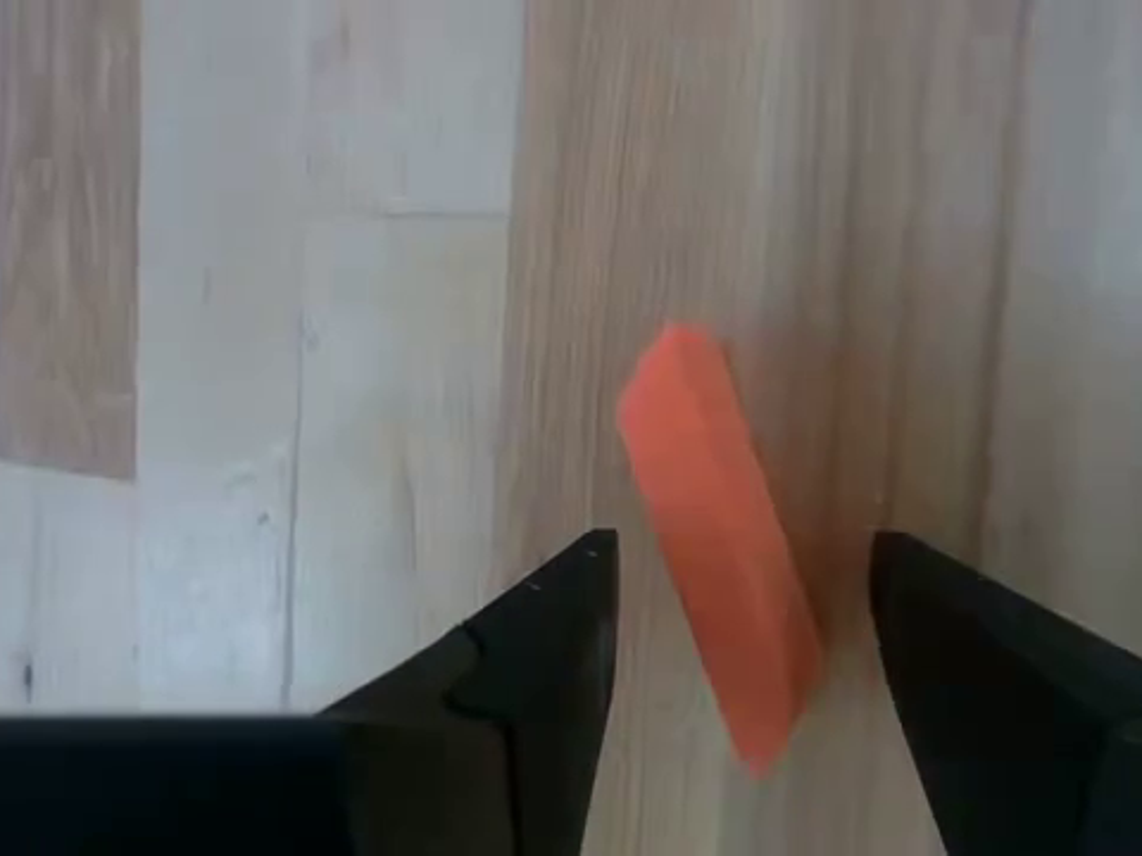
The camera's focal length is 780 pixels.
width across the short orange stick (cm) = 2
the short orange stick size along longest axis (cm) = 6
